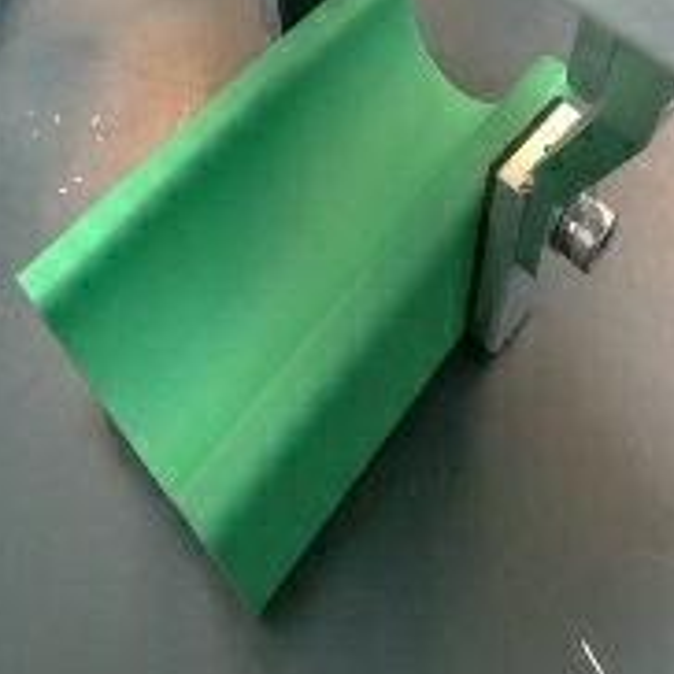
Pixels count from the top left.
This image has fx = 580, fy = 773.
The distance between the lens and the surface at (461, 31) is 18.6 centimeters.
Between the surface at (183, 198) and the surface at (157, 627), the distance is 6.7 centimeters.
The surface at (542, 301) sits 13.9 centimeters from the camera.
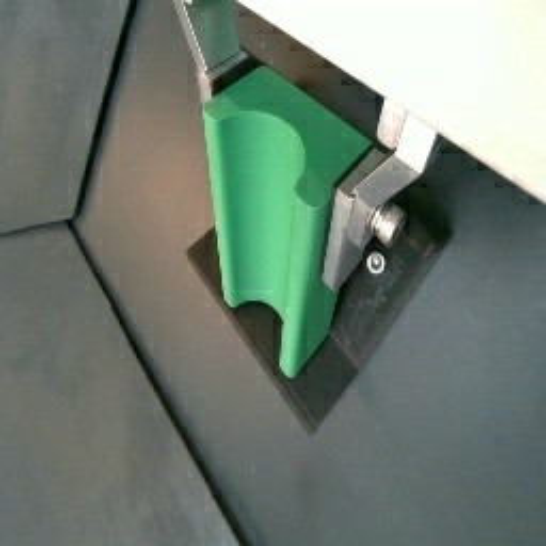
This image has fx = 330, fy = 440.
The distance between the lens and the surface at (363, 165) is 11.7 centimeters.
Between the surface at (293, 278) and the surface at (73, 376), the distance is 26.4 centimeters.
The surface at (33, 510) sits 26.8 centimeters from the camera.
